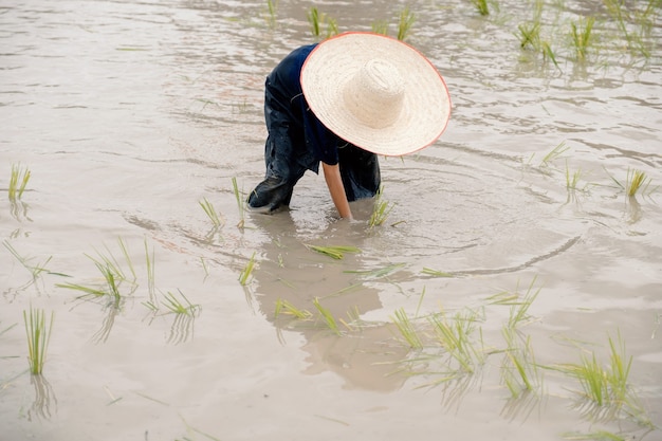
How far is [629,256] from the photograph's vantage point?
3.37 metres

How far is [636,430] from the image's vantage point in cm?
227

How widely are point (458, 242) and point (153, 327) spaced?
137 centimetres

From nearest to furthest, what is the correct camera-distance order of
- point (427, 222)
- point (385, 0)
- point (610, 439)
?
point (610, 439) → point (427, 222) → point (385, 0)

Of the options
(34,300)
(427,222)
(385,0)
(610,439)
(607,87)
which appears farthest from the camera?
(385,0)

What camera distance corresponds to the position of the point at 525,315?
2.88 meters

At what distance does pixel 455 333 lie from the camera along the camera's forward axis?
2777 millimetres

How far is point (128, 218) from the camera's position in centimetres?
362

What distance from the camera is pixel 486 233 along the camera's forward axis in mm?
3598

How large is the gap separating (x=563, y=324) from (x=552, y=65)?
11.9 feet

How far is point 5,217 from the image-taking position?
355 cm

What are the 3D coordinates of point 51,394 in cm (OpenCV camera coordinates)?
(-78, 48, 236)

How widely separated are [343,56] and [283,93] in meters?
0.38

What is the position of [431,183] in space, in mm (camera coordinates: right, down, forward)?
(496, -182, 4168)

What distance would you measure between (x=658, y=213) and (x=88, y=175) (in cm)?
266

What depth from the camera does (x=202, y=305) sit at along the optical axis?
2.90 metres

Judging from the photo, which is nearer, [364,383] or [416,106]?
[364,383]

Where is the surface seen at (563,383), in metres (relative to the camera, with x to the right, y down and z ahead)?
(0.68, 0.48, 2.48)

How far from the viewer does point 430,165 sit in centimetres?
439

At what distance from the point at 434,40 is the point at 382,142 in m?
3.62

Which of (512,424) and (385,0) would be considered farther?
(385,0)

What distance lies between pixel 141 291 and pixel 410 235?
1.19m
